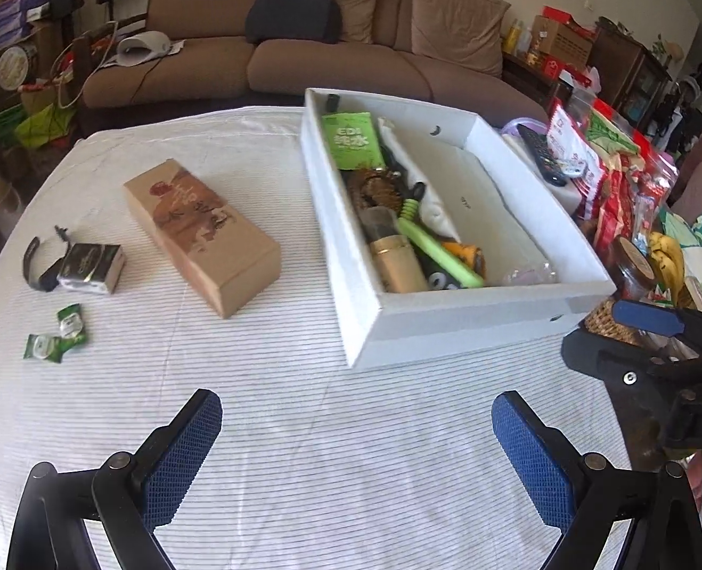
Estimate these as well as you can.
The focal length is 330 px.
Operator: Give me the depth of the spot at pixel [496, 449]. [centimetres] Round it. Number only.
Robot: 27
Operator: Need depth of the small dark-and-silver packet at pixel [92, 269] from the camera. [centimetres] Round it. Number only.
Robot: 27
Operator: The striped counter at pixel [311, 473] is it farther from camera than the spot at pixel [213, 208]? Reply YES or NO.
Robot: NO.
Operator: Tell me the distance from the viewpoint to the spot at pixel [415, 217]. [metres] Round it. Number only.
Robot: 0.34
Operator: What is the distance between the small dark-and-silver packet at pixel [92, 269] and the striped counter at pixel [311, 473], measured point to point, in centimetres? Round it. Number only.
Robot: 30
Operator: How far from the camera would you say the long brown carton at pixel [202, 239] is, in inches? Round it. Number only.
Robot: 12
